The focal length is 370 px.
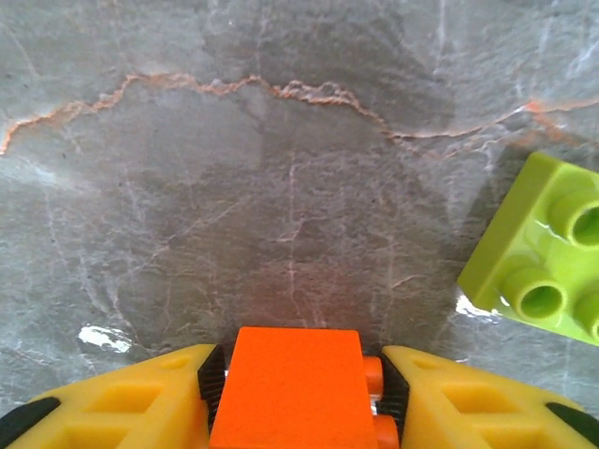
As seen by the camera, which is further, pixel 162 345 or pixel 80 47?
pixel 162 345

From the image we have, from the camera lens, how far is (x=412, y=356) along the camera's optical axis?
3.20 inches

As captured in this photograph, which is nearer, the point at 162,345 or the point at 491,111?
the point at 491,111

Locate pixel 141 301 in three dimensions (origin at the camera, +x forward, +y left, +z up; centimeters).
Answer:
(8.8, 3.7, -1.8)

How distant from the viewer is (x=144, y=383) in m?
0.07

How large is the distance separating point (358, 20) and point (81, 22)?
0.05 meters

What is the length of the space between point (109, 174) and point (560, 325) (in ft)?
0.32

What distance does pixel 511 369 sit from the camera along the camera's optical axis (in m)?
0.09

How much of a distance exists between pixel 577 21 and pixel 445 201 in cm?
3.6

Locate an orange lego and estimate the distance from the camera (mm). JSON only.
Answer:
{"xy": [290, 388], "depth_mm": 71}

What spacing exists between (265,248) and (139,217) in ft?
0.09

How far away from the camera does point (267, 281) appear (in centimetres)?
8.4

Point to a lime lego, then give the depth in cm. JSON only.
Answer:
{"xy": [544, 248], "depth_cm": 6.7}

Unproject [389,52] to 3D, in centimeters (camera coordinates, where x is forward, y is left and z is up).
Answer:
(6.5, -1.7, 3.1)

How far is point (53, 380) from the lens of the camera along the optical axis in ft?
0.33

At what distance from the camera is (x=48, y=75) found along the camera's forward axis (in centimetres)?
6.9

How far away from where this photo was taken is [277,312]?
88mm

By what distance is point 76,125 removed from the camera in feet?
0.24

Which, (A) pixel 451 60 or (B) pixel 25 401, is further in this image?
(B) pixel 25 401
